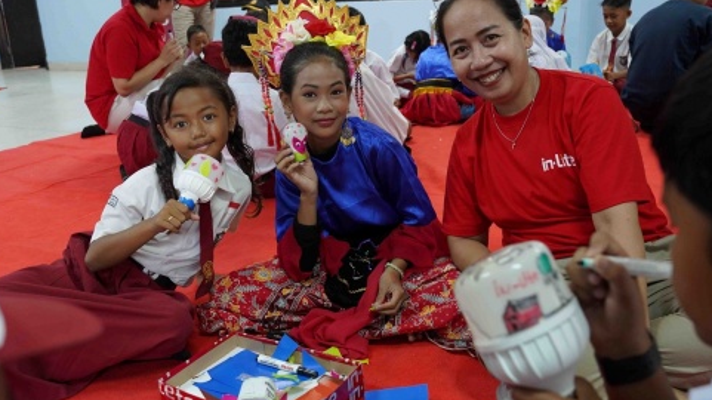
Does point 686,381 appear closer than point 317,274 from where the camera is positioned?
Yes

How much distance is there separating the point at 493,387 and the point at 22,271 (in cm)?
131

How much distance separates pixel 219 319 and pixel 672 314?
1.25m

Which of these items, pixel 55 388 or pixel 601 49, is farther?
pixel 601 49

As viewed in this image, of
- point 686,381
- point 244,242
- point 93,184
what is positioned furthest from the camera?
point 93,184

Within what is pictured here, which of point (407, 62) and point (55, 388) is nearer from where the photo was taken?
point (55, 388)

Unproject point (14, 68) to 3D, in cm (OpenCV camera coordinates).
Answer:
(-474, -181, 1026)

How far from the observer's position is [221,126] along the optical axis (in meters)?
2.09

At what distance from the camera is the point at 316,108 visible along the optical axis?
6.97ft

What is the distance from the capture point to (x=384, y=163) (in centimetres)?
216

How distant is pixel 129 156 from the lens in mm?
3367

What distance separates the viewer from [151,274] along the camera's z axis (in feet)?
6.91

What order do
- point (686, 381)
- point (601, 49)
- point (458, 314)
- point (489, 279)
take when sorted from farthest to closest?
point (601, 49)
point (458, 314)
point (686, 381)
point (489, 279)

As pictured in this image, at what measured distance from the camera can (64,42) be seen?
32.7ft

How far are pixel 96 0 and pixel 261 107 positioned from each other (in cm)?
713

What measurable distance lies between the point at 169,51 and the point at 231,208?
74.0 inches

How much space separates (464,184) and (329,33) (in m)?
0.81

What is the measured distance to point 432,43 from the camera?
5.94 m

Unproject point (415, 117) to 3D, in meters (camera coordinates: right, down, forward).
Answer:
(0.43, -0.59, 5.26)

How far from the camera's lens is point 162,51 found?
12.4 ft

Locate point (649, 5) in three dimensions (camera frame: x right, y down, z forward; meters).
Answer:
(2.62, -1.74, 6.53)

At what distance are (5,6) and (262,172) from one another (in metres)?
8.02

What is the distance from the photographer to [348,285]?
2143 millimetres
